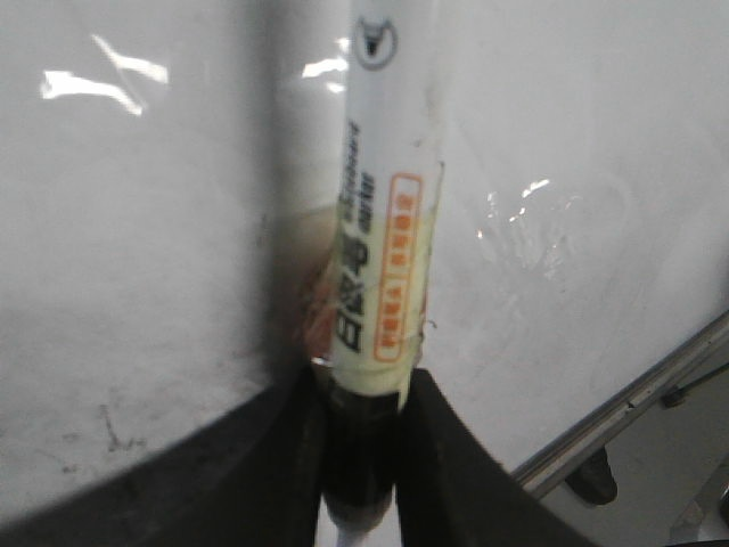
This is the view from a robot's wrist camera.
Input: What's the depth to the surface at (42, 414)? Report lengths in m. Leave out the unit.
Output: 0.079
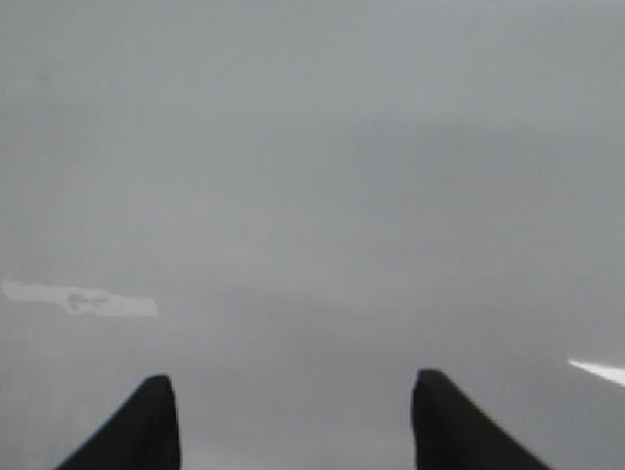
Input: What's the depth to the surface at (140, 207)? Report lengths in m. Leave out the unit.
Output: 0.245
